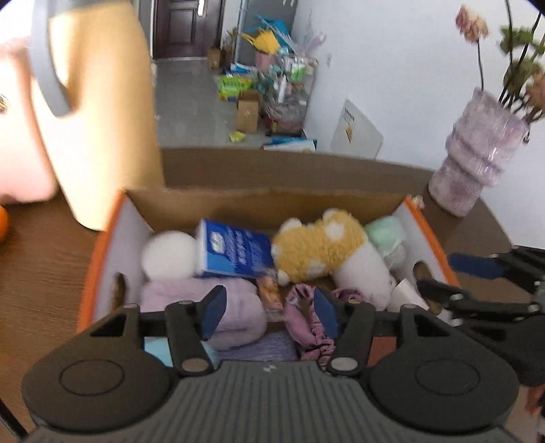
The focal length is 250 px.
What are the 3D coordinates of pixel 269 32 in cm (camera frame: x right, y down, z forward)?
(-1.8, -174.9, 178.6)

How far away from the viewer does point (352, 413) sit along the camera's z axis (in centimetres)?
4.1

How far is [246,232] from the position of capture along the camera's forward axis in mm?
250

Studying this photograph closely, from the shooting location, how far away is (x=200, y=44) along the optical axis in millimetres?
3248

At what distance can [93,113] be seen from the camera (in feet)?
0.537

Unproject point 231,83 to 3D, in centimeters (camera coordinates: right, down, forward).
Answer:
(-38.0, -138.6, 213.3)

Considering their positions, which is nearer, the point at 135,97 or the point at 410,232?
the point at 135,97

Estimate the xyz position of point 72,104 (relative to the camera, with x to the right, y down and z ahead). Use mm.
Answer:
(-162, -101, 141)

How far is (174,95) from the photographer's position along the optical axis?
2.361m

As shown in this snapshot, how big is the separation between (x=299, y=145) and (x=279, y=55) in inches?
36.29

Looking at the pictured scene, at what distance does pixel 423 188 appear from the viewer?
440 mm

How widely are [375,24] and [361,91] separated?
37.7 cm

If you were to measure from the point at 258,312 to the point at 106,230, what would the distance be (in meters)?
0.144

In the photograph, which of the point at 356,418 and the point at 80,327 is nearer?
the point at 356,418

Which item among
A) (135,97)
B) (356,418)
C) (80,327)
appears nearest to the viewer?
(356,418)

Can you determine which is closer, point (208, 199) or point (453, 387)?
point (453, 387)

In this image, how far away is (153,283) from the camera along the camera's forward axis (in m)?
0.193

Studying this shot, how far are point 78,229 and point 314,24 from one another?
2.107 meters

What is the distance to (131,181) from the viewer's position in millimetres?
237

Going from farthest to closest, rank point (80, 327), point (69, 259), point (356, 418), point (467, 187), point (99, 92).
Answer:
point (467, 187) > point (69, 259) > point (99, 92) > point (80, 327) > point (356, 418)

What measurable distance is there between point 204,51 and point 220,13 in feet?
2.436

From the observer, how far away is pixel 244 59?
7.432ft

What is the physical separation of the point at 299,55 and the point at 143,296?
2.009 m
